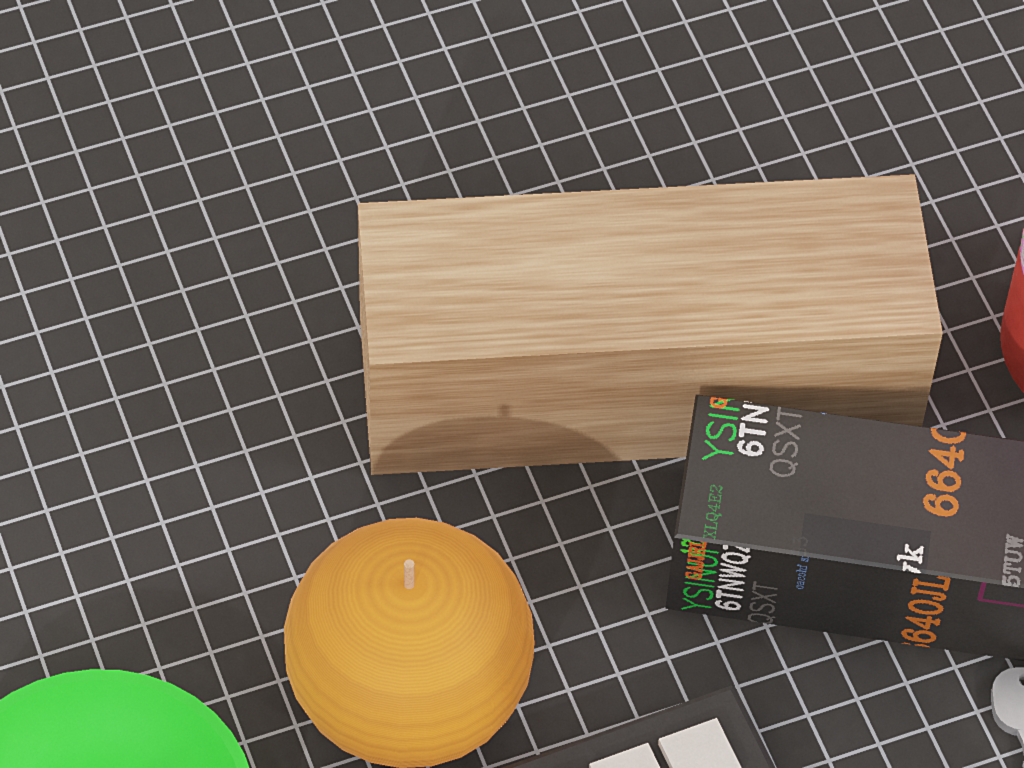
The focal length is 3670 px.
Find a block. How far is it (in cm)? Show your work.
Position in the image: (636, 316)
Edge pixels: (362, 339), (937, 306)
Apparent size = sqrt((937 - 362)^2 + (339 - 306)^2) = 576 px
True size ≈ 15.0 cm
Depth = focal length * true size / apparent size = 3670 * 15.0 / 576 = 95.6 cm
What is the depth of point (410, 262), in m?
0.958
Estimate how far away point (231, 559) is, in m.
0.970
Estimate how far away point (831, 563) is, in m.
0.932
